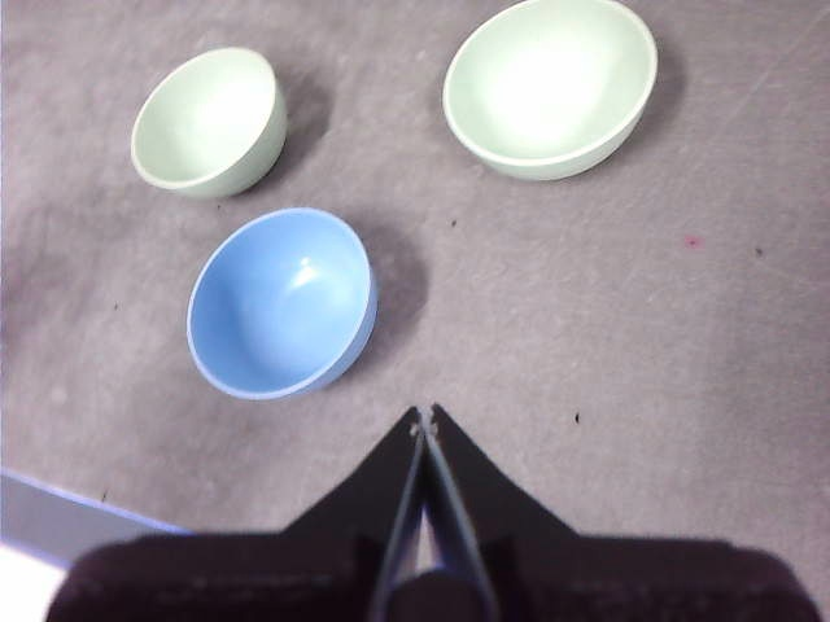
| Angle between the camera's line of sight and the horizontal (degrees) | 62 |
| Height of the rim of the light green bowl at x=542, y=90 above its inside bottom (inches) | 2.1 |
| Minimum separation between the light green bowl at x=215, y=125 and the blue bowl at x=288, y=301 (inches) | 2.2 |
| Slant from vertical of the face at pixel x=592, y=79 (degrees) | 54 |
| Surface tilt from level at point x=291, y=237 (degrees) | 67 |
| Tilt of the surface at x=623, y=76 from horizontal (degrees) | 61 |
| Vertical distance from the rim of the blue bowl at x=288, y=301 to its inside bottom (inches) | 2.0 |
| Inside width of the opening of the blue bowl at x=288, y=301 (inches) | 5.1 |
